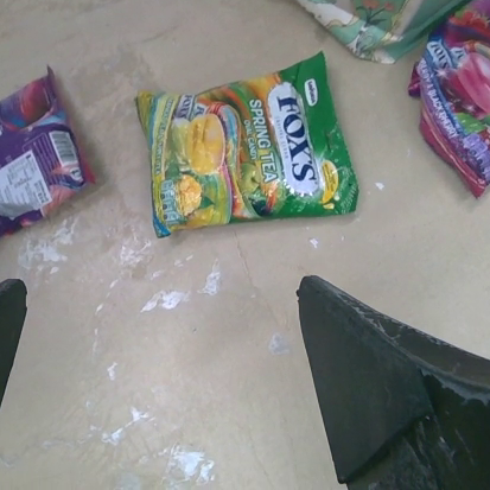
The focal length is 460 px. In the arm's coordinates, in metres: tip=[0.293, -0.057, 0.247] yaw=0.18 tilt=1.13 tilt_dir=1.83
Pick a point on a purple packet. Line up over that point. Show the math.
Purple packet: pixel (5, 166)
Spot straight below the gripper: (224, 323)
Offset right in the picture ≈ -0.182 m
Offset up in the picture ≈ 0.131 m
Picture right, in the arm's axes = (cos(yaw), sin(yaw)) = (cos(0.18), sin(0.18)) = (0.984, 0.179)
Picture up, in the arm's axes = (-sin(yaw), cos(yaw)) = (-0.179, 0.984)
Move = offset right * picture right + offset up * picture up = -0.182 * (0.984, 0.179) + 0.131 * (-0.179, 0.984) = (-0.203, 0.096) m
Target = tip + move = (0.293, -0.057) + (-0.203, 0.096) = (0.090, 0.039) m
Distance to move = sqrt((-0.203)^2 + 0.096^2) = 0.225 m
Already lined up (within 0.02 m)? 0.225 >= 0.02, so no
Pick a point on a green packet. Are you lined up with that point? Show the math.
Green packet: pixel (245, 151)
Spot straight below the gripper: (224, 323)
Offset right in the picture ≈ 0.023 m
Offset up in the picture ≈ 0.129 m
Picture right, in the arm's axes = (cos(yaw), sin(yaw)) = (cos(0.18), sin(0.18)) = (0.984, 0.179)
Picture up, in the arm's axes = (-sin(yaw), cos(yaw)) = (-0.179, 0.984)
Move = offset right * picture right + offset up * picture up = 0.023 * (0.984, 0.179) + 0.129 * (-0.179, 0.984) = (0.000, 0.131) m
Target = tip + move = (0.293, -0.057) + (0.000, 0.131) = (0.293, 0.074) m
Distance to move = sqrt(0.000^2 + 0.131^2) = 0.131 m
Lined up (within 0.02 m)? 0.131 >= 0.02, so no
